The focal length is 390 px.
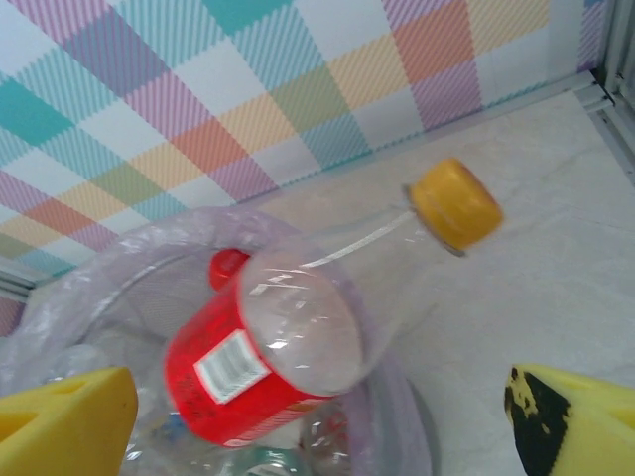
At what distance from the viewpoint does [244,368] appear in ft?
0.498

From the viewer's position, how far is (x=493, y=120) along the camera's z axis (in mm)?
545

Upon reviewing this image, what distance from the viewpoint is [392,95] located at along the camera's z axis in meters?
0.547

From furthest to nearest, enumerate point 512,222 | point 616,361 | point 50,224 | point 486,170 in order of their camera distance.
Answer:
1. point 50,224
2. point 486,170
3. point 512,222
4. point 616,361

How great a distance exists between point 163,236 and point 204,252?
0.031 m

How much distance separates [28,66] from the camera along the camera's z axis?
46.7cm

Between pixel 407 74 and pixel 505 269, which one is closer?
pixel 505 269

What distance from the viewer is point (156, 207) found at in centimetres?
71.7

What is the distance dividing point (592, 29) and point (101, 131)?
670 mm

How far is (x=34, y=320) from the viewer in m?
0.269

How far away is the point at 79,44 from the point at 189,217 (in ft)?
1.113

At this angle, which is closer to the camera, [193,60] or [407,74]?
[193,60]

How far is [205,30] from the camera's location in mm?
448

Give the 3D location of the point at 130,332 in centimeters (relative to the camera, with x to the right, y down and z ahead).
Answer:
(-14.8, 7.6, 31.4)

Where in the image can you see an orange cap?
(454, 203)

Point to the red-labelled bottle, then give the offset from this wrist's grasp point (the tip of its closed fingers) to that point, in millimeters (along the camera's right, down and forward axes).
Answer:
[238,377], offset (-31, 20, 61)

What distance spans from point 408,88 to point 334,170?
0.575 ft

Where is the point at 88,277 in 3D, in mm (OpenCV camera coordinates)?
(-160, 27, 277)

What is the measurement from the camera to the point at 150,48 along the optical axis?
46.0 centimetres
